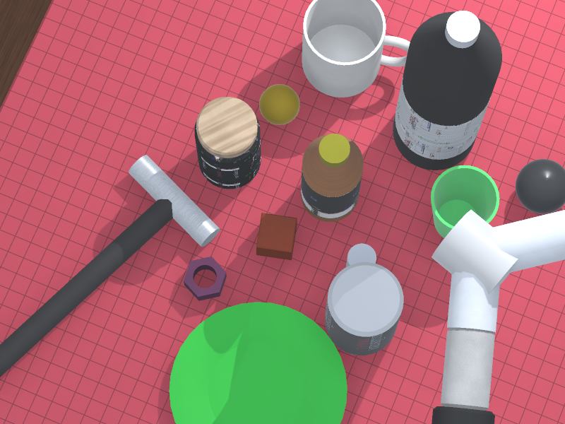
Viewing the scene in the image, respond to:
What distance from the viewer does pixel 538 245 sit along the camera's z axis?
167.9 cm

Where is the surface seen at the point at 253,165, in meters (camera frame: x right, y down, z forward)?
(-0.030, -0.047, 1.873)

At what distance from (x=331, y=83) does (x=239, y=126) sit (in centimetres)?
14.5

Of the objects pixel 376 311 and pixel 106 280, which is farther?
pixel 106 280

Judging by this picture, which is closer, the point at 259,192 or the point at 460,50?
the point at 460,50

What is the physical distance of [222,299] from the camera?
1.891 m

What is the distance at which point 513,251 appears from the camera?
1.683 meters

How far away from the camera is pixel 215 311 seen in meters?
1.887

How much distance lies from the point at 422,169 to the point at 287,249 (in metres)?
0.176

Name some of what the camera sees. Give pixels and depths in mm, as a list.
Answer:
- mug (346, 42): 1958 mm
- cup (462, 196): 1905 mm

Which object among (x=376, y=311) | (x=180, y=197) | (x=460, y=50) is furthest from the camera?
(x=180, y=197)

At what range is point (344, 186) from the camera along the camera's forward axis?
70.72 inches

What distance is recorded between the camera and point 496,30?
196.7 centimetres

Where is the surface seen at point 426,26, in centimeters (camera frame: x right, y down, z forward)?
(13.4, -17.2, 170.6)

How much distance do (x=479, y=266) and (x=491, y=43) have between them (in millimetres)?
206

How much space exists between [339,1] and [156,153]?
250mm

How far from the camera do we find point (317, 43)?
1.958 meters

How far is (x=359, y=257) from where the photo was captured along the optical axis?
1854 millimetres
